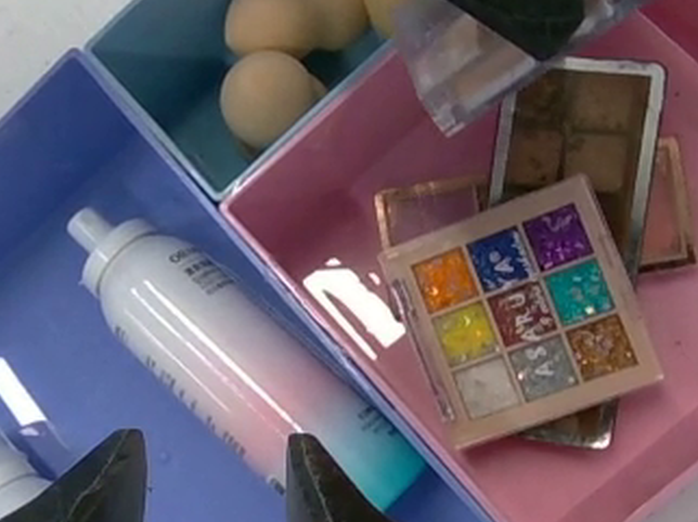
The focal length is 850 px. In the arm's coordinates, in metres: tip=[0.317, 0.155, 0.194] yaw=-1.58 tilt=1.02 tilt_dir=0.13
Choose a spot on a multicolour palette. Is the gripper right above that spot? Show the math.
Multicolour palette: at (516, 297)
Spot straight below the gripper: (337, 457)
Gap right in the image ≈ 0.064 m
Gap up in the image ≈ 0.052 m
Image right, in the arm's axes = (cos(yaw), sin(yaw)) = (cos(-1.58), sin(-1.58)) = (-0.009, -1.000)
Image up, in the arm's axes = (-sin(yaw), cos(yaw)) = (1.000, -0.009)
Move = gap right × image right + gap up × image up = 0.064 × (-0.009, -1.000) + 0.052 × (1.000, -0.009) = (0.051, -0.064) m
Target = tip + move = (0.317, 0.155) + (0.051, -0.064) = (0.368, 0.091) m
Distance to move = √(0.051² + (-0.064)²) = 0.082 m
Lined up (within 0.02 m)? 0.082 ≥ 0.02, so no
